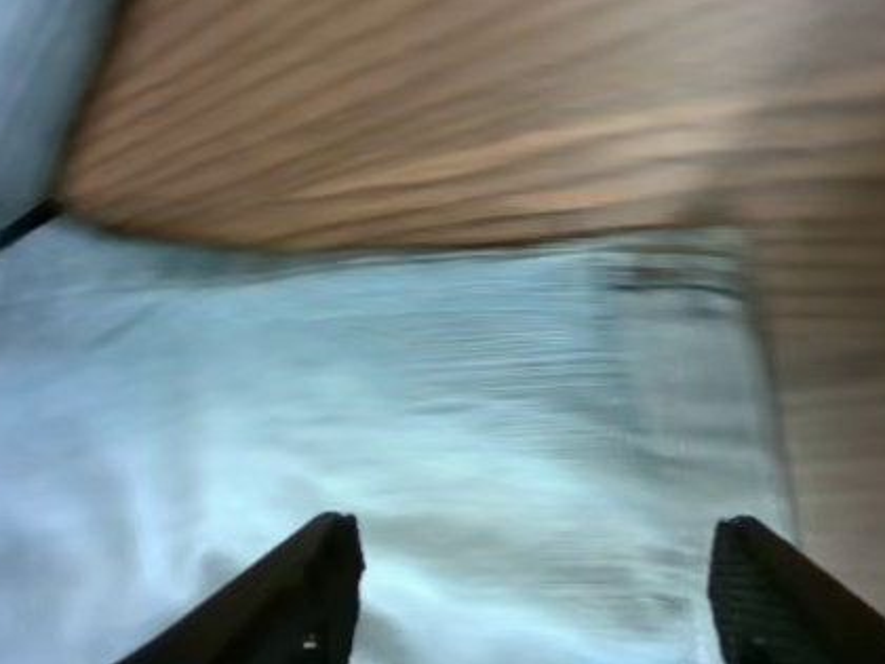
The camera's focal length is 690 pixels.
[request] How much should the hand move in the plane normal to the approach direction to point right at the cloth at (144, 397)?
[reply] 166 mm left, 86 mm down.
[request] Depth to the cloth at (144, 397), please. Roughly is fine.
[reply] Approx. 288 mm.
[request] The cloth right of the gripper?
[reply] No.
